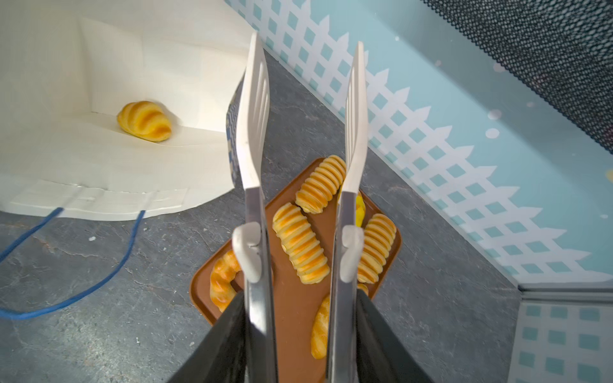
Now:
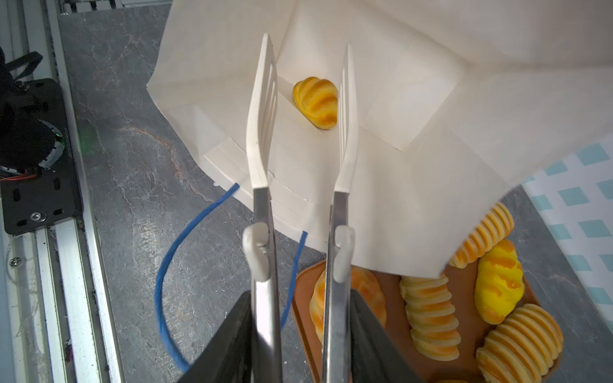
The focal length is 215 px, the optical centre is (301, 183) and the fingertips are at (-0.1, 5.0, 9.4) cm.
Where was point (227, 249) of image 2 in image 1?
[121, 288]
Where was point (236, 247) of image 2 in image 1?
[131, 281]
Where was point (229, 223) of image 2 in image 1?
[117, 266]
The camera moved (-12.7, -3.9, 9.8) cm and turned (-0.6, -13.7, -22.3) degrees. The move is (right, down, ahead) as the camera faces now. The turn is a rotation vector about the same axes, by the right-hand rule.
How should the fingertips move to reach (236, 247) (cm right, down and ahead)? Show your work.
Match in image 1: (131, 281)
Lens distortion: small
Corrected for the turn = (131, 281) rotated by (0.6, 13.7, 22.3) degrees = (183, 212)
Disparity in x = 183 - 236 = -53 px
Pixels from centre = 183 - 301 = -118 px
Depth = (focal length * move right - pixels from centre * move ahead) / disparity = (215 * (-12.7) - (-118) * 9.8) / (-53) = (-2730.5 - (-1156.4)) / (-53) = -1574.1 / (-53) = 29.7 cm
Right of the camera: about -8.9 cm
Down from the camera: about 8.2 cm
Offset = (right, down, depth) - fingertips = (-8.9, 8.2, 29.7) - (-0.1, 5.0, 9.4) = (-8.8, 3.2, 20.3) cm
Would the fingertips close on that exact spot? no
